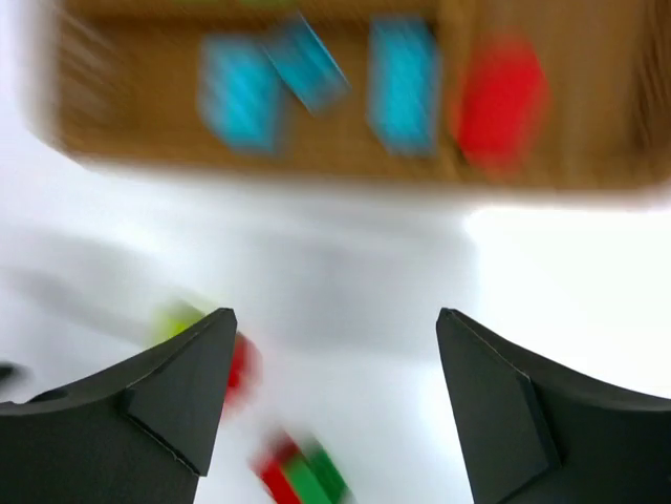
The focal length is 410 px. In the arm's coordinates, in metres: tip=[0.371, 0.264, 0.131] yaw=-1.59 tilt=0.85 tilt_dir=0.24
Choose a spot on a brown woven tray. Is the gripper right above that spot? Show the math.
Brown woven tray: at (129, 53)
Where the gripper would land: (393, 278)
Offset right in the image: about -0.197 m
Offset up in the image: about 0.168 m
Image right, in the arm's axes = (cos(yaw), sin(yaw)) = (cos(-1.59), sin(-1.59)) = (-0.019, -1.000)
Image up, in the arm's axes = (-sin(yaw), cos(yaw)) = (1.000, -0.019)
Move = offset right * image right + offset up * image up = -0.197 * (-0.019, -1.000) + 0.168 * (1.000, -0.019) = (0.172, 0.194) m
Goal = tip + move = (0.371, 0.264) + (0.172, 0.194) = (0.543, 0.458) m
Distance to move = sqrt(0.172^2 + 0.194^2) = 0.259 m
Lined up (within 0.02 m)? 0.259 >= 0.02, so no
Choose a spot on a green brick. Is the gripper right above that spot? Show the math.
Green brick: at (304, 482)
Where the gripper would land: (393, 278)
Offset right in the image: about -0.057 m
Offset up in the image: about -0.140 m
Image right, in the arm's axes = (cos(yaw), sin(yaw)) = (cos(-1.59), sin(-1.59)) = (-0.019, -1.000)
Image up, in the arm's axes = (-sin(yaw), cos(yaw)) = (1.000, -0.019)
Move = offset right * image right + offset up * image up = -0.057 * (-0.019, -1.000) + (-0.140) * (1.000, -0.019) = (-0.139, 0.060) m
Goal = tip + move = (0.371, 0.264) + (-0.139, 0.060) = (0.232, 0.324) m
Distance to move = sqrt((-0.139)^2 + 0.060^2) = 0.151 m
Lined up (within 0.02 m)? 0.151 >= 0.02, so no
